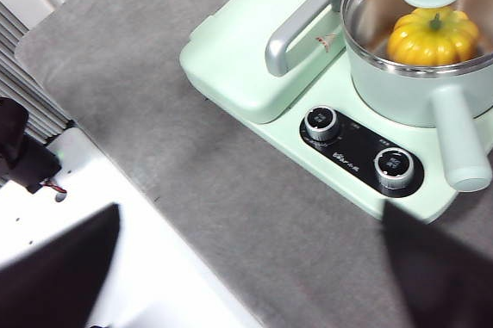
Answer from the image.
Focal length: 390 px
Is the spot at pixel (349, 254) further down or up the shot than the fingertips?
down
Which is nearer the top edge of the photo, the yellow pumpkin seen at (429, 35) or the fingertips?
the yellow pumpkin seen at (429, 35)
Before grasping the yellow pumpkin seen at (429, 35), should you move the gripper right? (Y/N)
Y
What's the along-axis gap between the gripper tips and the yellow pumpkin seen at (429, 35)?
0.266m
